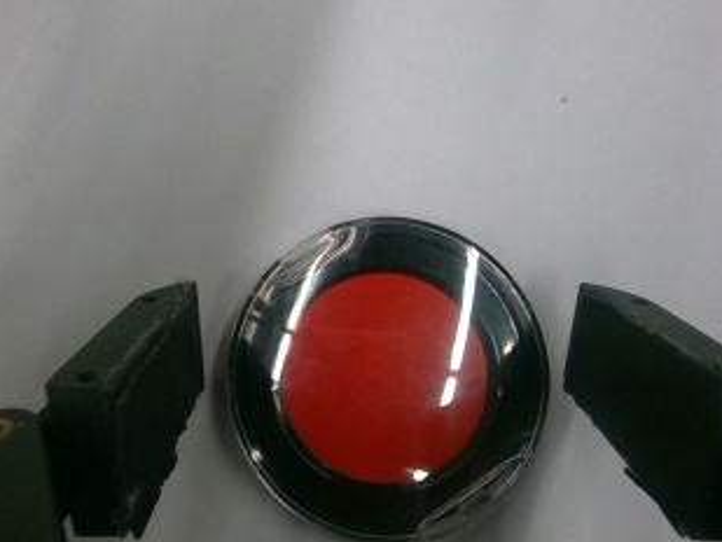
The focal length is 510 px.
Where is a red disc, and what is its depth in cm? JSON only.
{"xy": [384, 384], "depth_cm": 10.1}
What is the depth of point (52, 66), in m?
0.121
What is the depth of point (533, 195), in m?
0.117
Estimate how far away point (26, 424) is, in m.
0.058
